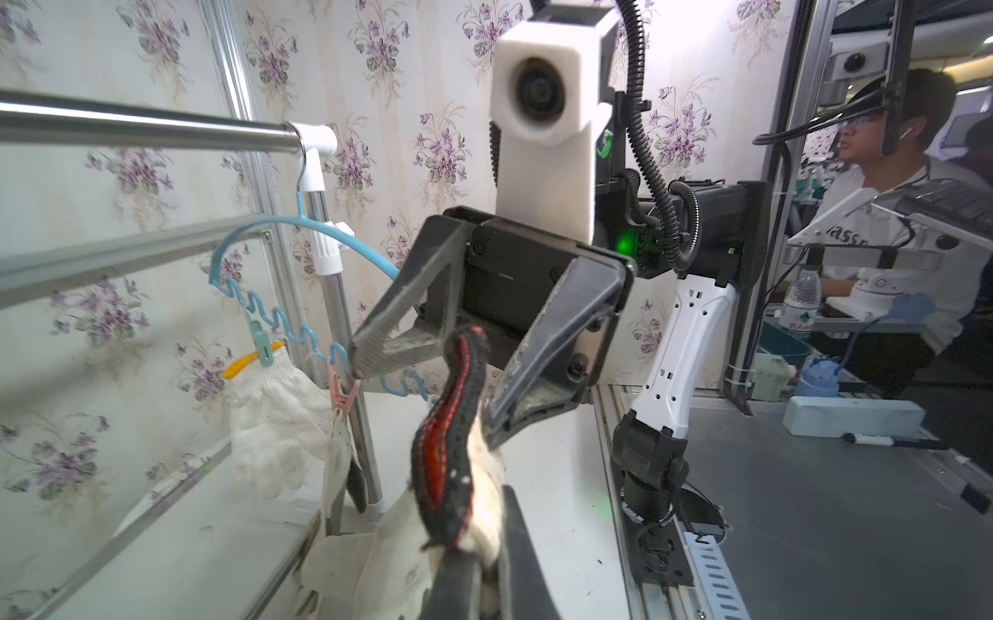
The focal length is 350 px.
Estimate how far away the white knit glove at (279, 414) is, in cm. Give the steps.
Actual size ~ 19.5 cm
Endpoints: (273, 352), (287, 485)
Size in the image = sqrt((287 - 273)**2 + (485 - 352)**2) = 134 px
Depth = focal length * actual size / size in the image = 350 * 19.5 / 134 = 50.9 cm
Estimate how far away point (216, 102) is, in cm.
69.2
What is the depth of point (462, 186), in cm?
73.1
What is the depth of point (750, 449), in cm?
62.0
